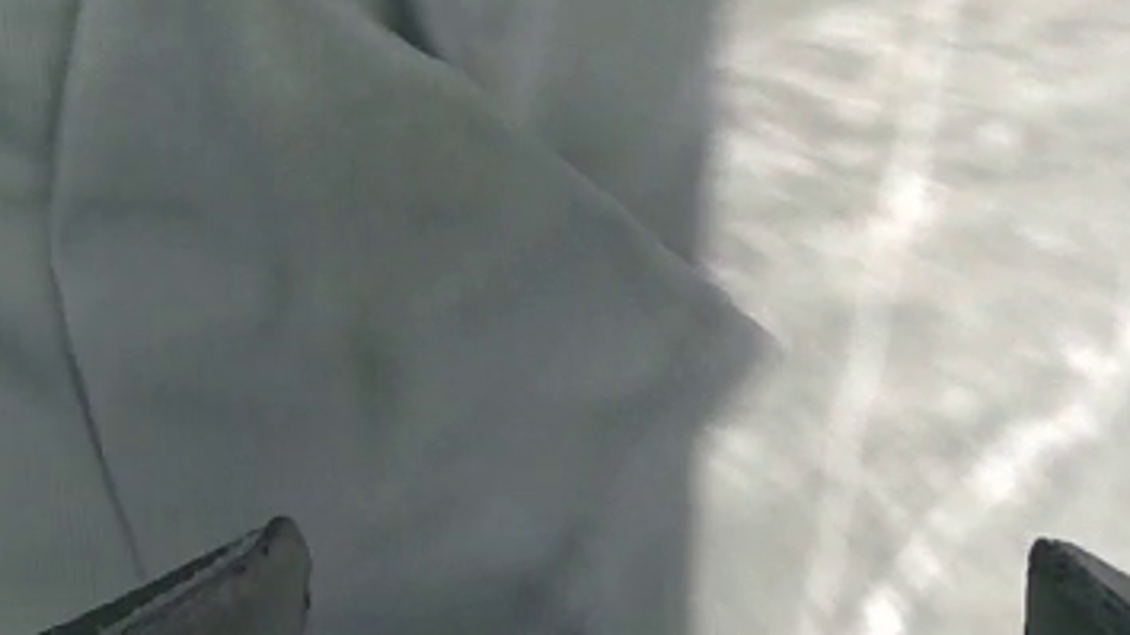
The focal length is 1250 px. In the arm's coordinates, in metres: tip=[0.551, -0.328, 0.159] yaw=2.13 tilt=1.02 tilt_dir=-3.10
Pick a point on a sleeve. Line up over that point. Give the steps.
Sleeve: pixel (333, 276)
Going straight down, the gripper lands at: (284, 474)
Gap right in the picture ≈ 0.010 m
Gap up in the picture ≈ 0.040 m
Picture right, in the arm's axes = (cos(yaw), sin(yaw)) = (cos(2.13), sin(2.13)) = (-0.531, 0.848)
Picture up, in the arm's axes = (-sin(yaw), cos(yaw)) = (-0.848, -0.531)
Move = gap right × picture right + gap up × picture up = 0.010 × (-0.531, 0.848) + 0.040 × (-0.848, -0.531) = (-0.039, -0.013) m
New position = tip + move = (0.551, -0.328) + (-0.039, -0.013) = (0.512, -0.341) m
Length of the move = √((-0.039)² + (-0.013)²) = 0.041 m
Lined up to begin with (within 0.02 m)? 0.041 ≥ 0.02, so no
